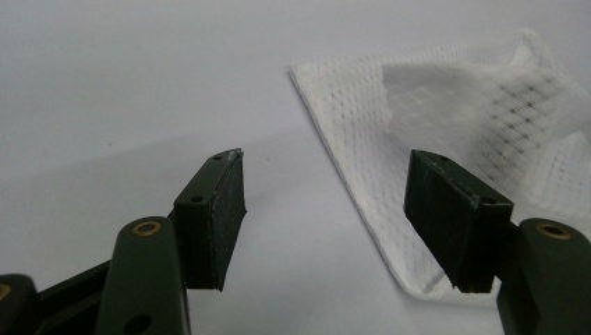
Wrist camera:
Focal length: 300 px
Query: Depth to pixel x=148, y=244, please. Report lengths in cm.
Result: 6.4
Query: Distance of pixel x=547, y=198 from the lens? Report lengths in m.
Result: 0.226
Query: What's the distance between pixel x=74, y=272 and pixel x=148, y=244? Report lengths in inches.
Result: 2.9
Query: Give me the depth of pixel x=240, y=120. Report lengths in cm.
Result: 15.9
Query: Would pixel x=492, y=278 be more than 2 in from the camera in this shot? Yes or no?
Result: yes
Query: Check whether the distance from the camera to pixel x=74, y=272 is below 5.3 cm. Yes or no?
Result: no
